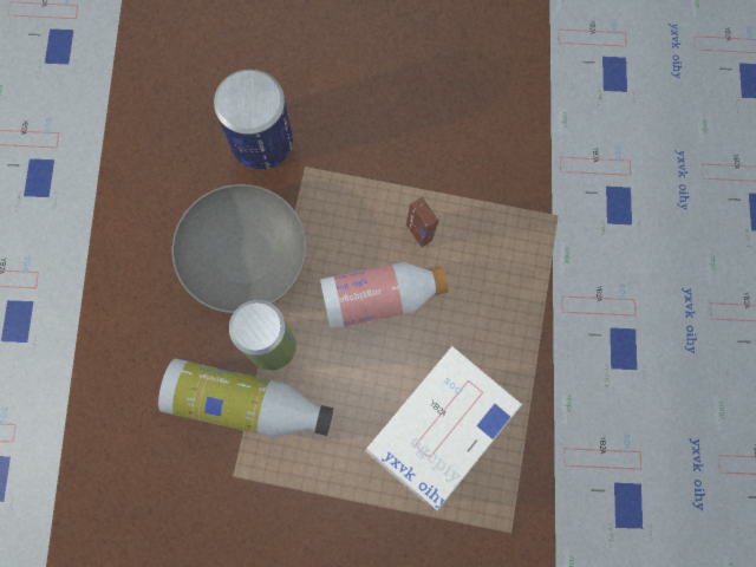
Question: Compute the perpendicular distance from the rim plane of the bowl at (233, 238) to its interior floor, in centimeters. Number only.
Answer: 3.7

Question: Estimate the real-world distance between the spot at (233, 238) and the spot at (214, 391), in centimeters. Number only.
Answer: 18.8

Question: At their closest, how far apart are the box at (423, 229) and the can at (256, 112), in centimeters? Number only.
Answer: 16.2

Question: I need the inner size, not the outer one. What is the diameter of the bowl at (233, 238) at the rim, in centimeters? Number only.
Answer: 14.3

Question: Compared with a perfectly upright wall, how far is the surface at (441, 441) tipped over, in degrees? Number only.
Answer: 90

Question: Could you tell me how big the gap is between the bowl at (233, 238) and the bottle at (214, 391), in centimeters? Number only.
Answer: 6.0

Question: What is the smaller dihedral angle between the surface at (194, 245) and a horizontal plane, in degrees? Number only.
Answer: 35

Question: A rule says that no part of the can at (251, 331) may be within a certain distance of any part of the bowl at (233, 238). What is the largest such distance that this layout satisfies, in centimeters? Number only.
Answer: 1.0

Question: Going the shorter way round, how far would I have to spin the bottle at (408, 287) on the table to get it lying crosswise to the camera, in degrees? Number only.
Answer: 12

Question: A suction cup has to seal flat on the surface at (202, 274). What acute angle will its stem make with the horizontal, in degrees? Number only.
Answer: 60

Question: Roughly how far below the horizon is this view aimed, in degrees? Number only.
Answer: 77

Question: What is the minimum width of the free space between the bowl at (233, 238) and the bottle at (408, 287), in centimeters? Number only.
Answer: 2.3

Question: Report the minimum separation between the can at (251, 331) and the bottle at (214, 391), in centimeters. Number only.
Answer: 1.2

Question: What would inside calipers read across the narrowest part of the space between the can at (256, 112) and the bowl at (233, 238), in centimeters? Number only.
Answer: 3.3

